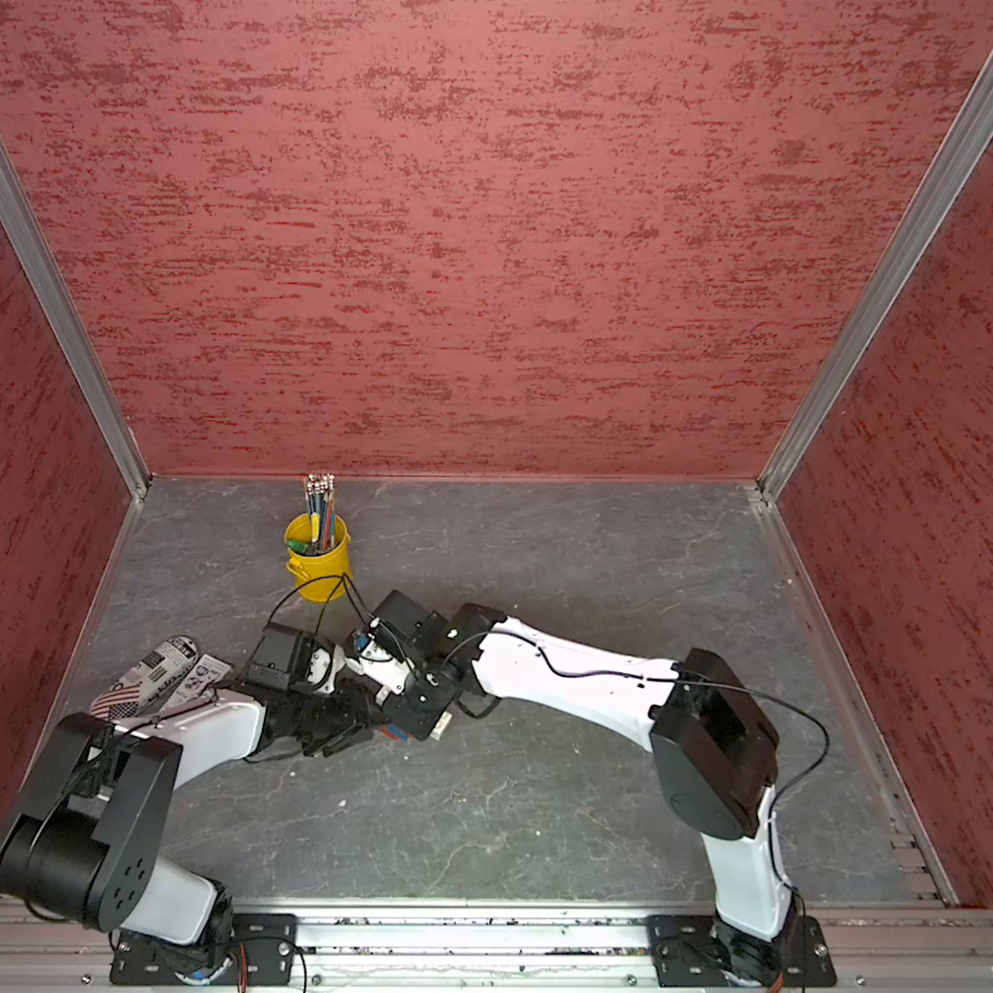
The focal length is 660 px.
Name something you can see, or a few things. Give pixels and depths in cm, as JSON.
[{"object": "coloured pencils bundle", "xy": [322, 501], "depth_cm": 97.7}, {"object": "aluminium front rail", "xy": [345, 955], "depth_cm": 76.9}]
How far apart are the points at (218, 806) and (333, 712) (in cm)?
20.9
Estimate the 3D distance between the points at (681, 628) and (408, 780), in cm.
49.1
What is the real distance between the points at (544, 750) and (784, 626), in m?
0.45
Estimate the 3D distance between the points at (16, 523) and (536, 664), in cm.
74.6
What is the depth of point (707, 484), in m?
1.24
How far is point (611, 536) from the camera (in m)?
1.16
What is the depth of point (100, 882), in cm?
43.3
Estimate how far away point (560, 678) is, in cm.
56.4
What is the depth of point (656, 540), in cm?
115.7
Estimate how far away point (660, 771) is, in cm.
51.4
